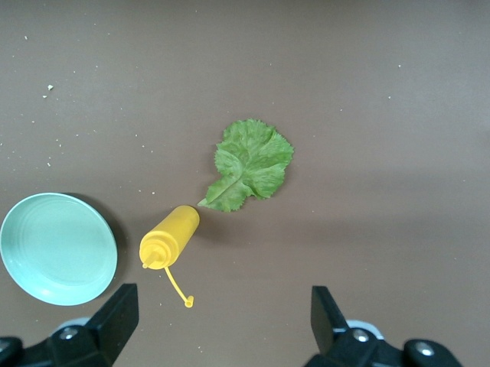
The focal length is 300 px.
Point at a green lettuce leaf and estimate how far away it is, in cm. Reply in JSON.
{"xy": [253, 156], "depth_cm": 45.9}
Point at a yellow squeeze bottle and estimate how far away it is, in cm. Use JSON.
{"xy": [162, 245], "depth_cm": 34.3}
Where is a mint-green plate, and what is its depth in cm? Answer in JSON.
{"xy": [58, 250], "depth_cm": 51.0}
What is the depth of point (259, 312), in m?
0.516
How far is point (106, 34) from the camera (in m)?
0.443
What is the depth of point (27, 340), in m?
0.552
